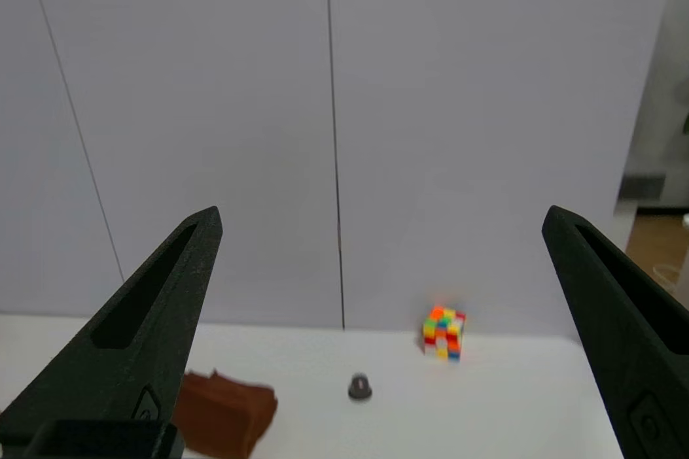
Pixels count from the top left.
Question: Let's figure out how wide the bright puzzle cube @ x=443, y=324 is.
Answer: roughly 6.2 cm

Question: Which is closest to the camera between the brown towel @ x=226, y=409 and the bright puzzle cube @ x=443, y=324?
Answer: the brown towel

